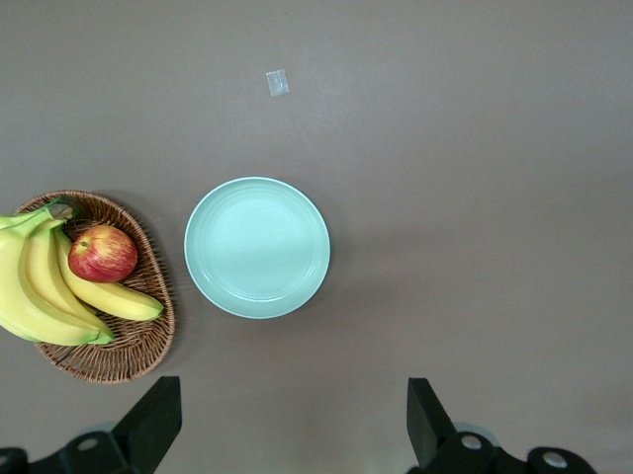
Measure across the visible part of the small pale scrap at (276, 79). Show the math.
Real size ≈ 3.1 cm
Opposite edges: (274, 71), (280, 95)
Size in the image = √((280 − 274)² + (95 − 71)²) = 25 px
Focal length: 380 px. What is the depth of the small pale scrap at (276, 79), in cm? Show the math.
Distance from the camera = focal length × real size / size in the image = 380 × 3.1 / 25 = 47.1 cm
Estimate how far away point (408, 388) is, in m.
0.147
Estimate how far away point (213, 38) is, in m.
0.488
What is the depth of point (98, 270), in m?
0.470
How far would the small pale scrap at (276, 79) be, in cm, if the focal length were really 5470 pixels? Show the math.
Distance from the camera = focal length × real size / size in the image = 5470 × 3.1 / 25 = 678.3 cm
